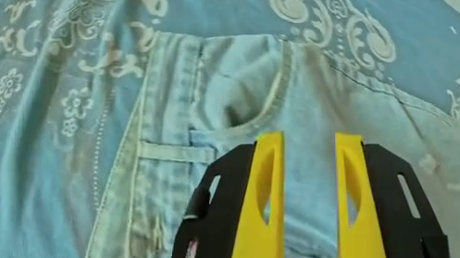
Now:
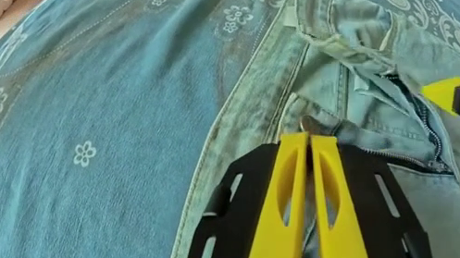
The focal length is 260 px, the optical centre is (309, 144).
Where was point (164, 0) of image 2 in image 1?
[3, 103]
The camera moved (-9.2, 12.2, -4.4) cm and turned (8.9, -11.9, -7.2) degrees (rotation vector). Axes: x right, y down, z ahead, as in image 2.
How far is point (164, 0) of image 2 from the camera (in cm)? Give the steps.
Same point in image 1: (3, 103)
Lens distortion: too large to triangulate
Depth ≈ 25.5 cm
